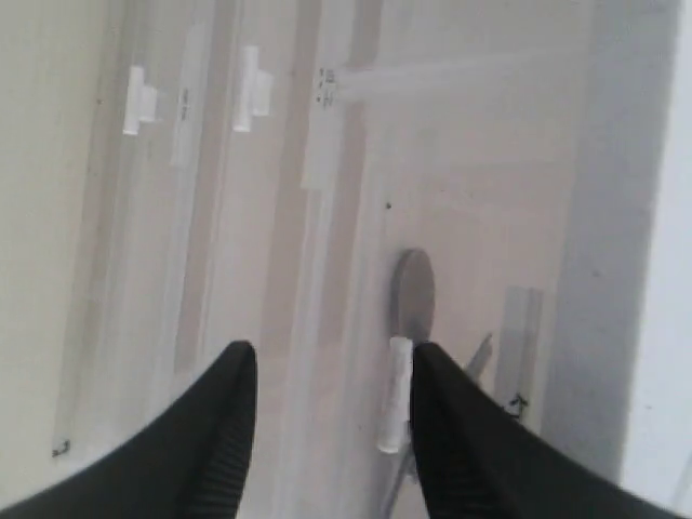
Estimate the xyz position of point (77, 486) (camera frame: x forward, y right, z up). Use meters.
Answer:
(0.065, -0.032, -0.030)

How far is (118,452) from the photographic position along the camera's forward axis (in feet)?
0.238

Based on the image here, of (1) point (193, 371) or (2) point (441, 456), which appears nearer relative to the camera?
(2) point (441, 456)

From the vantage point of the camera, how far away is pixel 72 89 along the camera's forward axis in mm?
241

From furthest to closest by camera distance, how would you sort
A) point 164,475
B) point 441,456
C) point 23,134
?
point 23,134 → point 441,456 → point 164,475

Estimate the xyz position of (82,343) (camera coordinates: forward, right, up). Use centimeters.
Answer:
(25.2, -12.3, -5.0)

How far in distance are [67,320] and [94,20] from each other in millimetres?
138

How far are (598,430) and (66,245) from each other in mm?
225

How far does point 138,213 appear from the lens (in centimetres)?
26.8

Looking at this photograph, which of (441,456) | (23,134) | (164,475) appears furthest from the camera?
(23,134)

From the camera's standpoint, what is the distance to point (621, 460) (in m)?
0.113

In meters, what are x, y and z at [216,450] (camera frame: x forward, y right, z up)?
(0.080, -0.019, -0.032)

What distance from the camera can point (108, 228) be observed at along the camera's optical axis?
10.14 inches

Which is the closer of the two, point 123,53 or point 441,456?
point 441,456

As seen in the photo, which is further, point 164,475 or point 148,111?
point 148,111

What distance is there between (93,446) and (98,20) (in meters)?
0.201

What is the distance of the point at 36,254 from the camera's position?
234mm

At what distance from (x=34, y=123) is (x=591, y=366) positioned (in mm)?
231

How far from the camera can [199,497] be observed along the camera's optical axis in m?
0.069

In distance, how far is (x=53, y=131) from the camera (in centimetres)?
23.6

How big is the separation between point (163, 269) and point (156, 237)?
0.70 inches

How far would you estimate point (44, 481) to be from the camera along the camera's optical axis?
24.3cm

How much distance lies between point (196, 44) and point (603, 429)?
0.248 metres
